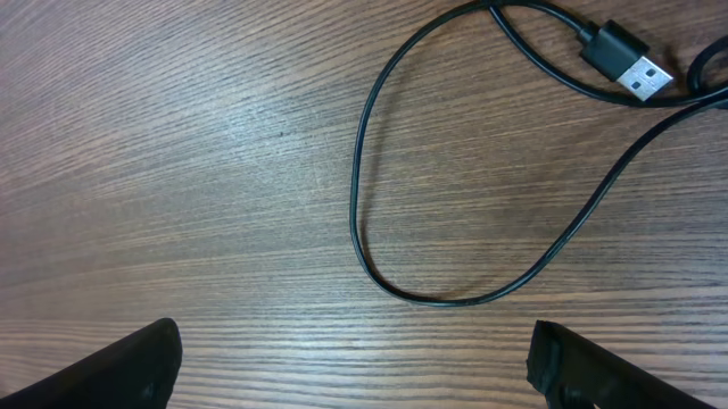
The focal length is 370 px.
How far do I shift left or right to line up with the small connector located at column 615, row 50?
90 mm right, more or less.
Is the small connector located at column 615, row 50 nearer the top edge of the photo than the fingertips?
Yes.
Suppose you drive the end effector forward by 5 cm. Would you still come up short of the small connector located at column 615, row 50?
yes
